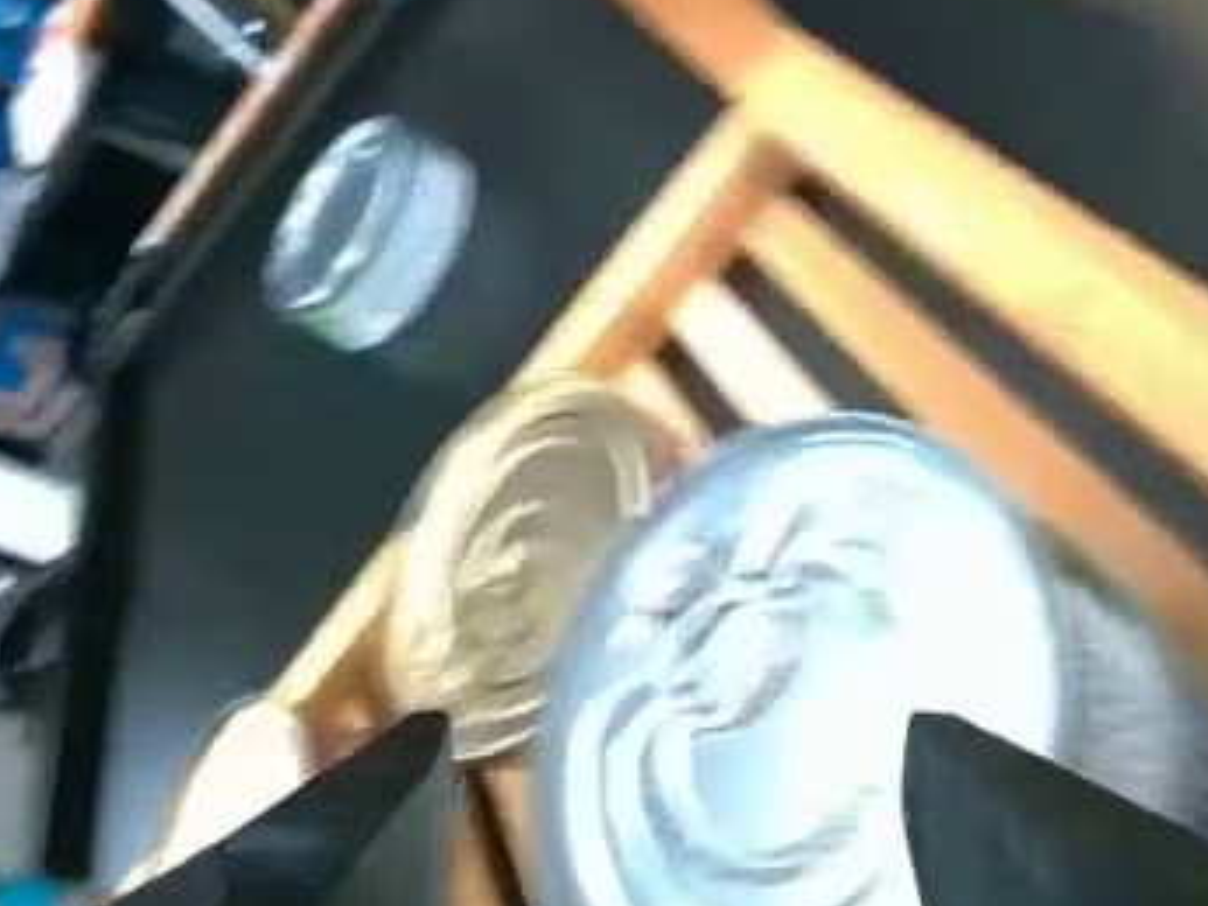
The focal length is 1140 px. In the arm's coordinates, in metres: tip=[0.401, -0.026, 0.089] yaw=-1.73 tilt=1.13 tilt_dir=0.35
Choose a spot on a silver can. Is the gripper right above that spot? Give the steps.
Silver can: at (807, 739)
Where the gripper would land: (876, 825)
Offset right in the image ≈ -0.008 m
Offset up in the image ≈ 0.013 m
Image right, in the arm's axes = (cos(yaw), sin(yaw)) = (cos(-1.73), sin(-1.73)) = (-0.159, -0.987)
Image up, in the arm's axes = (-sin(yaw), cos(yaw)) = (0.987, -0.159)
Move = offset right * image right + offset up * image up = -0.008 * (-0.159, -0.987) + 0.013 * (0.987, -0.159) = (0.014, 0.006) m
Target = tip + move = (0.401, -0.026) + (0.014, 0.006) = (0.415, -0.020) m
Length of the move = sqrt(0.014^2 + 0.006^2) = 0.015 m
Lined up (within 0.02 m)? 0.015 < 0.02, so yes
